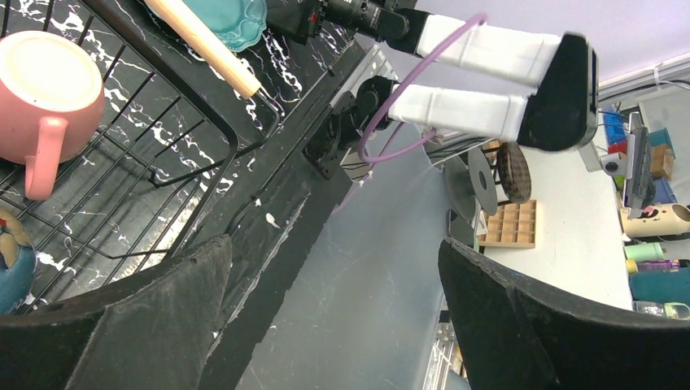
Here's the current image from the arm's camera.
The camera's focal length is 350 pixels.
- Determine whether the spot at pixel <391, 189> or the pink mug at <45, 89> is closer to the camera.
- the pink mug at <45, 89>
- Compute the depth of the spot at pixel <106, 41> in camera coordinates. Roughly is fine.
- I'd estimate 389 mm.
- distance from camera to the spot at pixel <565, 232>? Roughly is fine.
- Around 2504 mm.
